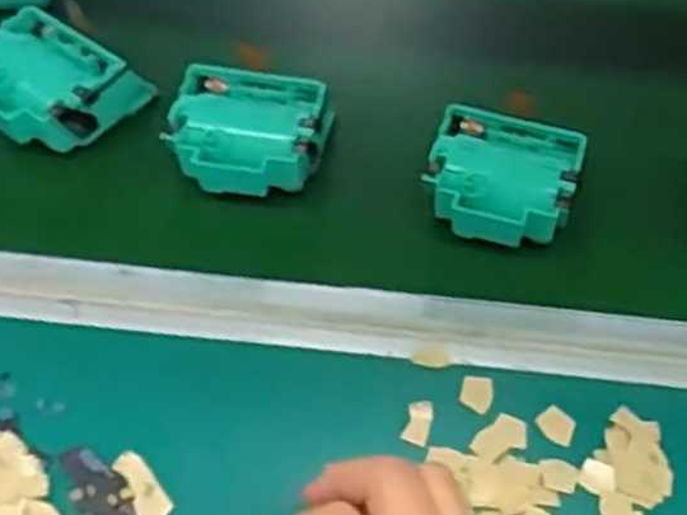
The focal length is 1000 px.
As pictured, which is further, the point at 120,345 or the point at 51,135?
the point at 51,135

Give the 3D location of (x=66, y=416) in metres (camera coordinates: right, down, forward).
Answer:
(-0.123, 0.071, 0.465)

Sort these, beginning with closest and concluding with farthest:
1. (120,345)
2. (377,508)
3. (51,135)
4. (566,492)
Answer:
(377,508), (566,492), (120,345), (51,135)

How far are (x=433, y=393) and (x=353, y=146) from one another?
0.158 m

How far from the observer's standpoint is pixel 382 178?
0.543m

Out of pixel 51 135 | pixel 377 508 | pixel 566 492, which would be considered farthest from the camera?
pixel 51 135

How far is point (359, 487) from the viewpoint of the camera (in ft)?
1.241

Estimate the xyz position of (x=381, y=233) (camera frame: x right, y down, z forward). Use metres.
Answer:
(0.020, -0.013, 0.529)

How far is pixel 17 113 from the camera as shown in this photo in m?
0.529

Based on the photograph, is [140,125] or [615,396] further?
[140,125]

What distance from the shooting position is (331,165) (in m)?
0.551

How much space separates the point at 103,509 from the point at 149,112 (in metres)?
0.229

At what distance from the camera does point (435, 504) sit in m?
0.365

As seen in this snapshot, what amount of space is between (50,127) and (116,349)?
0.128m

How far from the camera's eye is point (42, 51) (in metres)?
0.560

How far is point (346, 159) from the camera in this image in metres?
0.552

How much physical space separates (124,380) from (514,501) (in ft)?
0.613

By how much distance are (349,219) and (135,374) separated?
136mm

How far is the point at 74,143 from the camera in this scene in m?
0.548

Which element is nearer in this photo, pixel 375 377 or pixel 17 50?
pixel 375 377

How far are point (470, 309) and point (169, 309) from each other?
14.6cm

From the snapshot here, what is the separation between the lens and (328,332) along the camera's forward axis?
486 mm

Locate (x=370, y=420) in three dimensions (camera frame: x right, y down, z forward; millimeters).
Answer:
(13, 74, 459)
